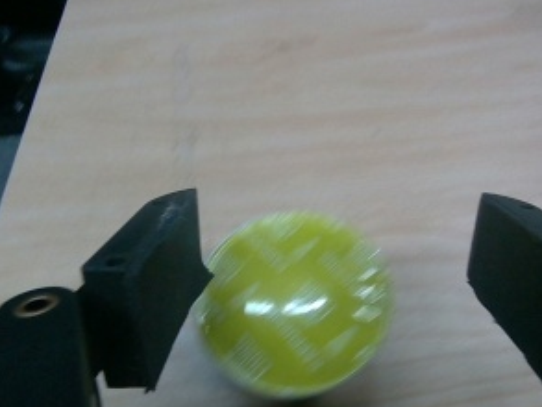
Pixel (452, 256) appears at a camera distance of 15 cm.
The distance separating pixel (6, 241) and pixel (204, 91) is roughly 12 cm.
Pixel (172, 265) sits 8 cm from the camera.
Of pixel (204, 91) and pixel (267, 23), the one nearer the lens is pixel (204, 91).
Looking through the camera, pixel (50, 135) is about 21 cm away.
